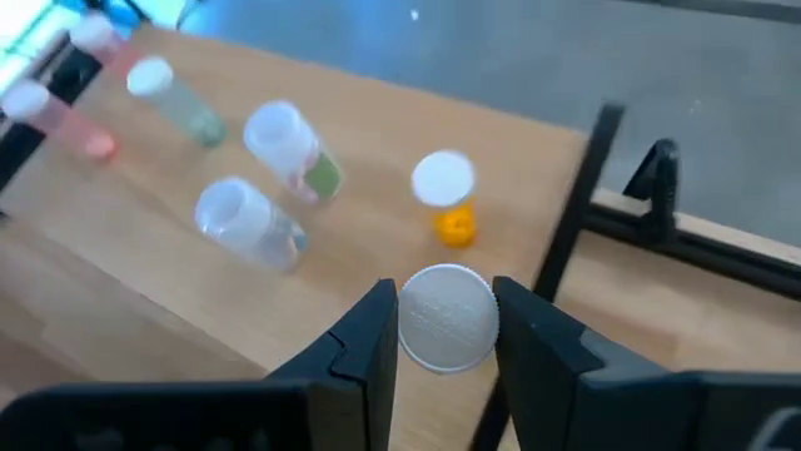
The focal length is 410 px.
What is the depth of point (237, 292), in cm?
24.2
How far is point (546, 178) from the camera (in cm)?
22.9
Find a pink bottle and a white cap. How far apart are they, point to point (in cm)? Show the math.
Pink bottle: pixel (31, 105), depth ≈ 25.4 cm
White cap: pixel (446, 298), depth ≈ 10.1 cm
Difference in the image plane ≈ 26.5 cm
Depth difference = 25.4 - 10.1 = 15.3 cm
Straight-line distance = √(difference in the image plane² + depth difference²) = √(26.5² + 15.3²) = 30.6 cm
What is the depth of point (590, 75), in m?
1.353
